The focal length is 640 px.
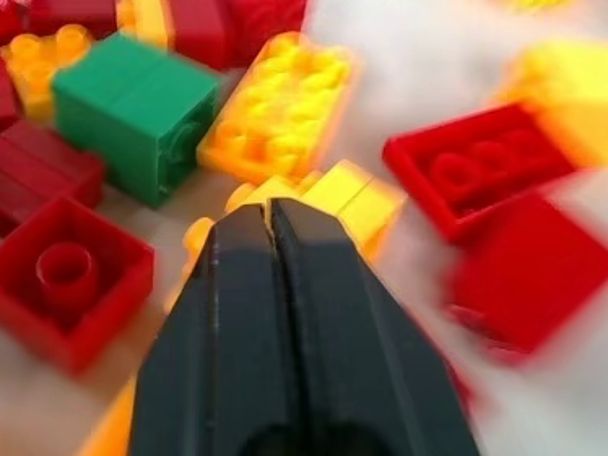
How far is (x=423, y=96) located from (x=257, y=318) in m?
0.178

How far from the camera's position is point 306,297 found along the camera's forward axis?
0.070m

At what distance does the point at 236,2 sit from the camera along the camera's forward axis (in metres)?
0.202

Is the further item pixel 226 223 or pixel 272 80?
pixel 272 80

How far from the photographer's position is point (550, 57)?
20.4 cm

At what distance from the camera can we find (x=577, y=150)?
0.211 metres

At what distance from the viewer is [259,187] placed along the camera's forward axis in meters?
0.166

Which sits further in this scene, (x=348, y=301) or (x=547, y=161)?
(x=547, y=161)

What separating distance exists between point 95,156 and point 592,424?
0.142 m

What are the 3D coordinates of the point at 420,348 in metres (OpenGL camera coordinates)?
(0.012, -0.012, -0.069)

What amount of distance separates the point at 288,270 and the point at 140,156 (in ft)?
0.325

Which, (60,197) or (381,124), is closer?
(60,197)

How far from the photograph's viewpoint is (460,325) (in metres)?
0.171

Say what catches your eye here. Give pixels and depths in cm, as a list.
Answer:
- green block [137, 114]: 15.8 cm

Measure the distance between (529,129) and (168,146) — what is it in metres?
0.106

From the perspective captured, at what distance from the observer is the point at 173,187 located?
7.03 inches

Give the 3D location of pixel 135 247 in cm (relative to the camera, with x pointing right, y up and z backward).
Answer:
(-3.8, -0.4, -14.5)

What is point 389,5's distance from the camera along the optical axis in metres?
0.258
